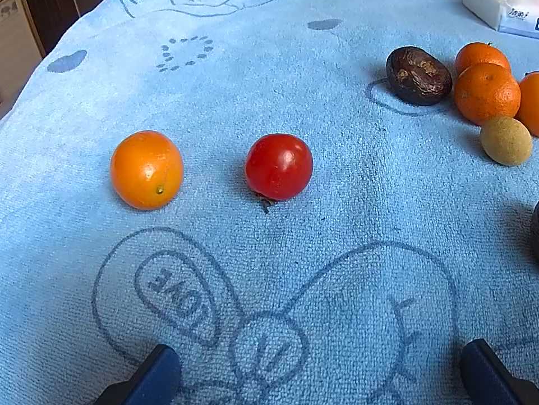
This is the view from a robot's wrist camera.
To reach the red tomato at [279, 165], does the small orange fruit at [146, 170] need to go left or right, judging by the image?
Answer: right
Does the width of the red tomato at [279, 165] fall short of 5 cm?
Answer: yes
